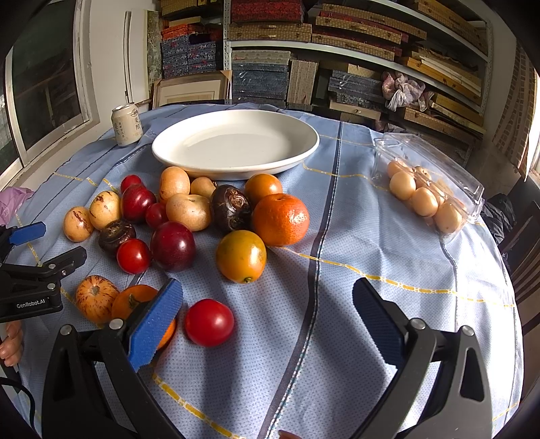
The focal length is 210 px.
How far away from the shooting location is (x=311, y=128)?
31.7 cm

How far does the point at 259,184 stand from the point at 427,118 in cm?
137.4

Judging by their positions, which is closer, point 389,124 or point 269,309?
point 269,309

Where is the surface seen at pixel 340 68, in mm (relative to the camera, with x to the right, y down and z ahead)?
(480, -1004, 1014)

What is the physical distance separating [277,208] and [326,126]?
0.379 m

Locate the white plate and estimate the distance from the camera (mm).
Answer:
(236, 144), 326 mm

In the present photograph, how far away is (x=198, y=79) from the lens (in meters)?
1.149

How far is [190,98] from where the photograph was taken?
1.229 meters

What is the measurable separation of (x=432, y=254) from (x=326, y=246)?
13.7 cm

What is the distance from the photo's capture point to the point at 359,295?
98 millimetres

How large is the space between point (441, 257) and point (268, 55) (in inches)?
57.15

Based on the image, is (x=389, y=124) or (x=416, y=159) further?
(x=389, y=124)

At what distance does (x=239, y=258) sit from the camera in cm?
13.9

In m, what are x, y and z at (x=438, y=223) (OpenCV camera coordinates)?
(0.227, 0.001, 0.205)

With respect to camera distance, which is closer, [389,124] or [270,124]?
[270,124]

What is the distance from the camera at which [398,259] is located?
0.176 m

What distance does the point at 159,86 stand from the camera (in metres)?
1.205

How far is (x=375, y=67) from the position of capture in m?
0.972
